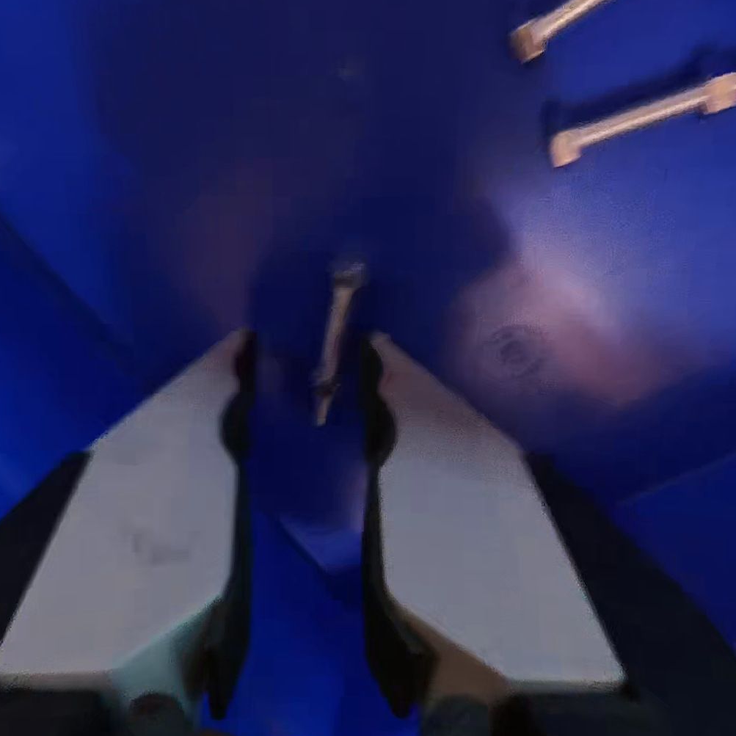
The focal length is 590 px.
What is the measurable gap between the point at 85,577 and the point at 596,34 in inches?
5.20

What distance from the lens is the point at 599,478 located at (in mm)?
169

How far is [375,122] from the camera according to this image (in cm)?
13.2

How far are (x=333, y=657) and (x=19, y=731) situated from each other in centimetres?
13.9

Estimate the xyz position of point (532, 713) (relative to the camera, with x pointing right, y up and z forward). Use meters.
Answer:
(0.016, -0.035, 0.061)

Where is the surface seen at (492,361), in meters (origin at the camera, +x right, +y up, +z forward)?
(0.031, 0.001, 0.155)

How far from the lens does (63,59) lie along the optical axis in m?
0.13

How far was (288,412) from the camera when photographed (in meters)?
0.17

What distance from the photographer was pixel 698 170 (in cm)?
13.4

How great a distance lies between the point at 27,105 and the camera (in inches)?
5.27

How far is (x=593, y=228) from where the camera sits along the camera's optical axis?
140mm

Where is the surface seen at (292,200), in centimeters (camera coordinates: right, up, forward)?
(-1.9, 3.9, 14.0)

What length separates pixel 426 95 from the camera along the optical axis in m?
0.13

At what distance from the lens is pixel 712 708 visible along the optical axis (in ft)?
0.21
